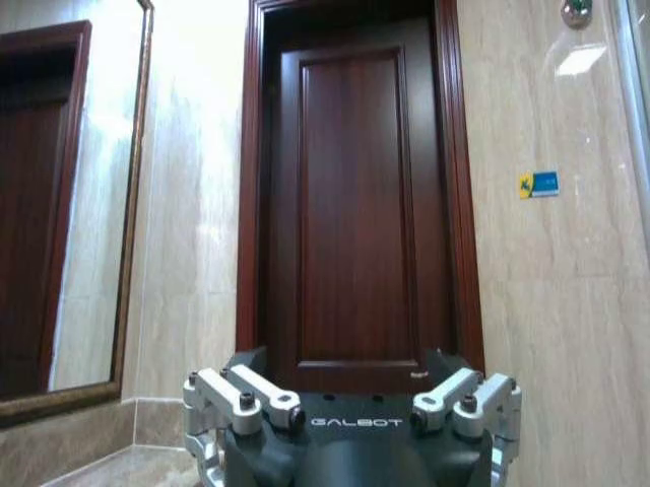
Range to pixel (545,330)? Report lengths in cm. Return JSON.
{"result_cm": 102.9}
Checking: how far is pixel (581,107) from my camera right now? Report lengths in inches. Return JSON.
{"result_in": 44.1}
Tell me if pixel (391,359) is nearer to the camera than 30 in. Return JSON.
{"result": false}
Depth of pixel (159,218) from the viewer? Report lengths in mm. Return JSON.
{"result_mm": 1273}
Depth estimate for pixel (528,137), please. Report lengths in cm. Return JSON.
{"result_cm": 112.8}
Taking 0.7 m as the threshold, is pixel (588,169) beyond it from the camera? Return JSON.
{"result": true}
